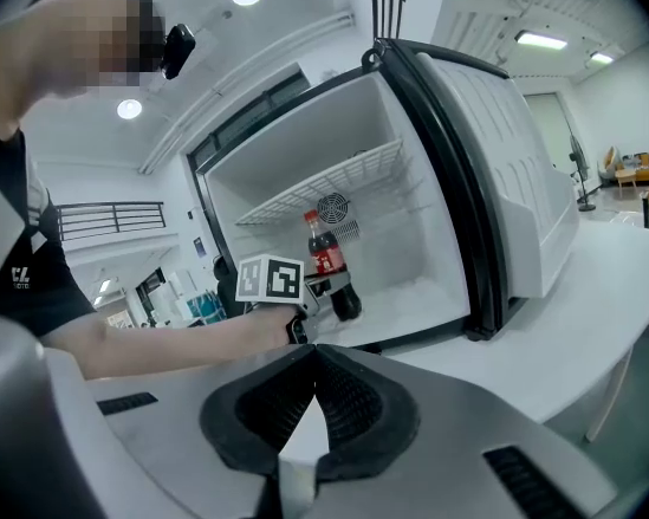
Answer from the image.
<question>Let me know the depth of the bottle at pixel x=326, y=263. (Unit: centimetres) No need to be exact.</question>
<answer>35 cm</answer>
<question>how much behind pixel x=437, y=276 is pixel x=348, y=239
(Unit: centimetres) No need to be exact.</question>
<answer>13 cm</answer>
<question>In the actual world, pixel x=169, y=252 is how far from the bottle at pixel x=326, y=263 in centimetres? No need to be exact.</question>
<answer>576 cm</answer>
<question>Between pixel x=169, y=252 and pixel x=381, y=271, what's closest to the camera?</question>
<answer>Pixel x=381, y=271</answer>
<question>Find out if pixel x=167, y=157 is farther than 200 cm from the camera
(Y/N)</question>
<answer>Y</answer>
<question>How far from the camera would you say pixel x=268, y=232 is in centimetres? No need to be exact.</question>
<answer>46 cm</answer>
<question>Report the point-to-point distance between pixel x=348, y=239 and pixel x=381, y=271. (Unit: centimetres) No need to be exact.</question>
<answer>12 cm</answer>
